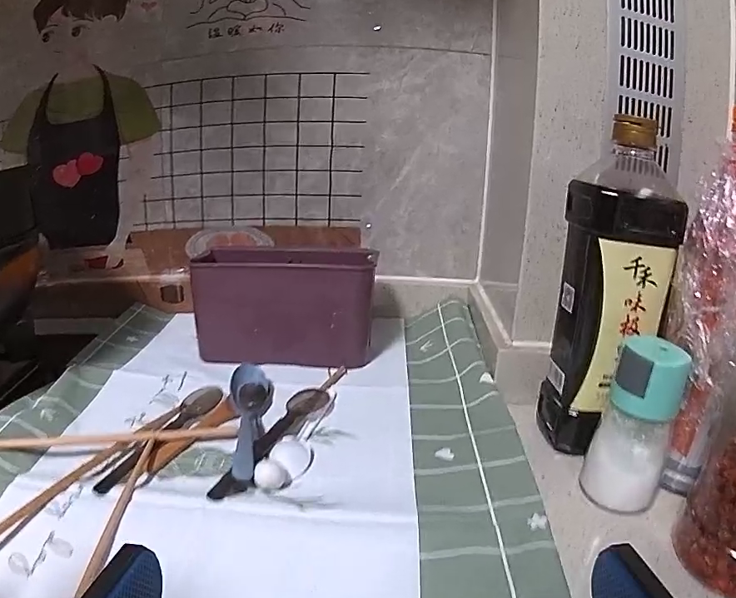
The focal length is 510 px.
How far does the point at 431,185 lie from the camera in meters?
0.60

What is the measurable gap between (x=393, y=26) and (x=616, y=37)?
0.27 m

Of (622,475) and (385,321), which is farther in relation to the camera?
(385,321)

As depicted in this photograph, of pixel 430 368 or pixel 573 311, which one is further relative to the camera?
pixel 430 368

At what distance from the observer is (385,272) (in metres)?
0.64

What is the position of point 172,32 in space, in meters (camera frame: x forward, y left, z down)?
(0.549, 0.239, -0.346)

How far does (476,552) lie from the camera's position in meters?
0.26

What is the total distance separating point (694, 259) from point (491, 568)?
0.786ft

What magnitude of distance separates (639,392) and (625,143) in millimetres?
177

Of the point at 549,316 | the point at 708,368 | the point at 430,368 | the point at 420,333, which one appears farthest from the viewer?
the point at 420,333

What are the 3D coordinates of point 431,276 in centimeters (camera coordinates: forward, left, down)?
(63.7, -7.9, -2.9)

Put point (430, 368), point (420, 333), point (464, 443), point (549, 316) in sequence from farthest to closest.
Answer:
point (420, 333), point (430, 368), point (549, 316), point (464, 443)

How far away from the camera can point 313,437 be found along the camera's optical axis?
1.274 ft

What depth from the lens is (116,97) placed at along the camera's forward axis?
0.57m

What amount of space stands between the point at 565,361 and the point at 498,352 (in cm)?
8.3

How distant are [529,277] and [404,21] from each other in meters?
0.34

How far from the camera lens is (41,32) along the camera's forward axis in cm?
54.0

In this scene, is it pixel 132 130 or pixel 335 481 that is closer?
pixel 335 481

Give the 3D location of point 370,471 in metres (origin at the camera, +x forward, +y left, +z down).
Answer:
(0.348, -0.002, 0.122)

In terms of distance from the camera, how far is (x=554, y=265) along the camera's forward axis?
0.43m

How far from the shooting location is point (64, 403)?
1.315 ft

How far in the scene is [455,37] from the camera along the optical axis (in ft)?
1.79

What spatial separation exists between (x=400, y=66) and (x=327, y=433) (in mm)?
422
